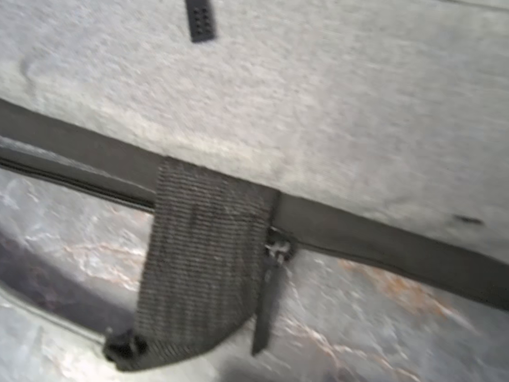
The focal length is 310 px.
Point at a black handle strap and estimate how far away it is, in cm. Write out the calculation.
Pixel: (201, 260)
Endpoints: (169, 364), (227, 176)
Apparent span = √((227 - 169)² + (364 - 176)²) = 197 px
True span ≈ 6.1 cm
Distance = focal length × true span / apparent span = 310 × 6.1 / 197 = 9.6 cm
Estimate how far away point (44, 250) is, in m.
0.121
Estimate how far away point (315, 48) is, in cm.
9.6
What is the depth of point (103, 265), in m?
0.116
